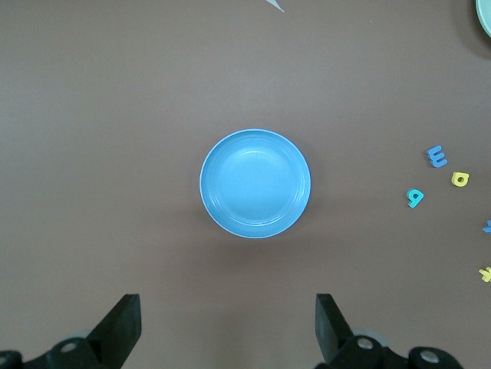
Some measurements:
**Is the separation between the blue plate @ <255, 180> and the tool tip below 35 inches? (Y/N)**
Y

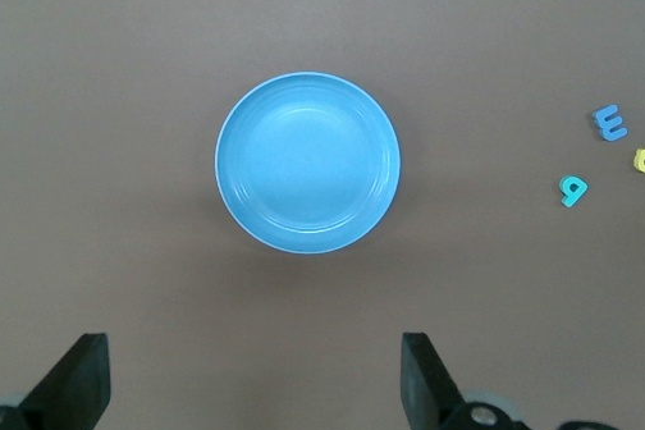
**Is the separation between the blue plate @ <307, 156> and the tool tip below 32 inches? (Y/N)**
Y

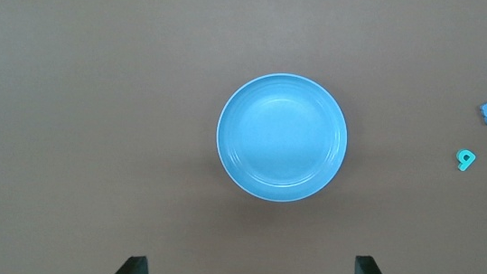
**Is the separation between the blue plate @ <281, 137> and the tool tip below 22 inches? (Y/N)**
Y

